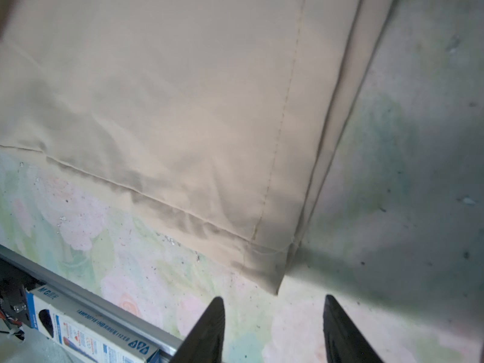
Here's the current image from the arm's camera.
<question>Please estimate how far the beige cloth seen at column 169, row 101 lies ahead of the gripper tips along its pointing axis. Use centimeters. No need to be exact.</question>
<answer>7 cm along the approach axis.</answer>
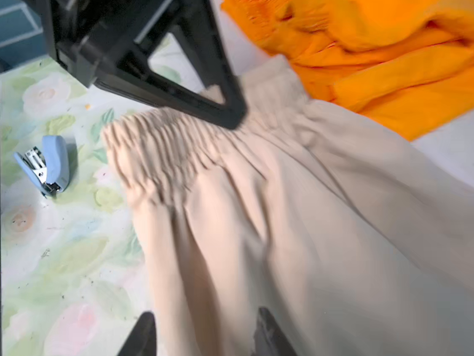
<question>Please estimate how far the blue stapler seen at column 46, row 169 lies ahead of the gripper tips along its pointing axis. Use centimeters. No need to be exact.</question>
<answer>19 cm along the approach axis.</answer>
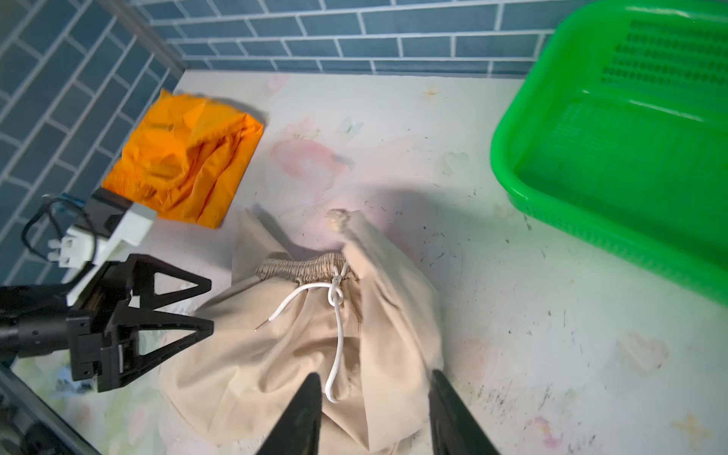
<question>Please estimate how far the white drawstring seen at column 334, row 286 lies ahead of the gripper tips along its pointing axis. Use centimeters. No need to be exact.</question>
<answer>19 cm along the approach axis.</answer>
